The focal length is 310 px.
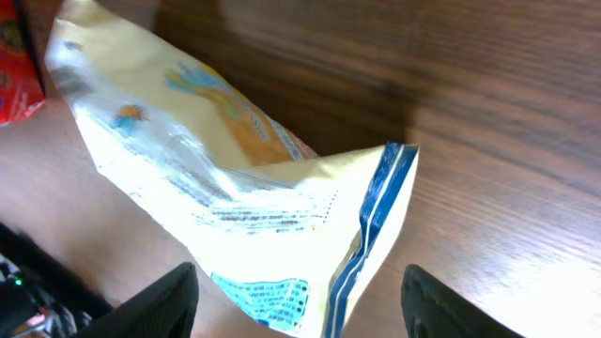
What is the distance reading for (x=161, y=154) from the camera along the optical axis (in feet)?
0.418

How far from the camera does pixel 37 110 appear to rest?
291 millimetres

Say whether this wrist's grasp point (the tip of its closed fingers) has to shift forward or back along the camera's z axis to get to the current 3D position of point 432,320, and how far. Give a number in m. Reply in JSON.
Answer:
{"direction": "back", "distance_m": 0.022}

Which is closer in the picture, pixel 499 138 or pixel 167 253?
pixel 499 138

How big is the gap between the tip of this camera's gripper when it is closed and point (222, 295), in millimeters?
183

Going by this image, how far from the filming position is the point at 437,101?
12.8cm

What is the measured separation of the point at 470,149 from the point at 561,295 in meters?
0.075

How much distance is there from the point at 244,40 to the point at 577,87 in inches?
5.64

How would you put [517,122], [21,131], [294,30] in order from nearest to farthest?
[517,122]
[294,30]
[21,131]

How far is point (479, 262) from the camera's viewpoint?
143mm

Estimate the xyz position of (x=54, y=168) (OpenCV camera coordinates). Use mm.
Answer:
(-254, 1, 316)

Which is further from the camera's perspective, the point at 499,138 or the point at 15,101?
the point at 15,101

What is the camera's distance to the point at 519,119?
0.117 metres

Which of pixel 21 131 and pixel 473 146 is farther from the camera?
pixel 21 131

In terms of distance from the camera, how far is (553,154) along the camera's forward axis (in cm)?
11.5

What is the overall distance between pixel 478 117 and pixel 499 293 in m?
0.085

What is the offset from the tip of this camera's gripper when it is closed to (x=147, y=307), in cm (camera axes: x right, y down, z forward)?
(-3.3, -0.4, -2.9)

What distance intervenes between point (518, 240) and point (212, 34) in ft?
0.599

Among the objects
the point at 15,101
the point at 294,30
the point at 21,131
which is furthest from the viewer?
the point at 21,131

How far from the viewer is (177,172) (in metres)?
0.125

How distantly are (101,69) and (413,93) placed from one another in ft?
0.478

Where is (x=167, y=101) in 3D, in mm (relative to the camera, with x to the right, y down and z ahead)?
(-59, -30, 137)

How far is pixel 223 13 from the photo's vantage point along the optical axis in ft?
0.530

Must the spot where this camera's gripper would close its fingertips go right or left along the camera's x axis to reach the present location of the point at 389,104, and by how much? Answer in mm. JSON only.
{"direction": "right", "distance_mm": 42}

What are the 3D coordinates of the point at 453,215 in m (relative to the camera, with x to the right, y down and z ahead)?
(0.072, 0.022, 0.141)

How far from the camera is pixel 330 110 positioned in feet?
0.498

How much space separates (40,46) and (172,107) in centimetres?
20.9
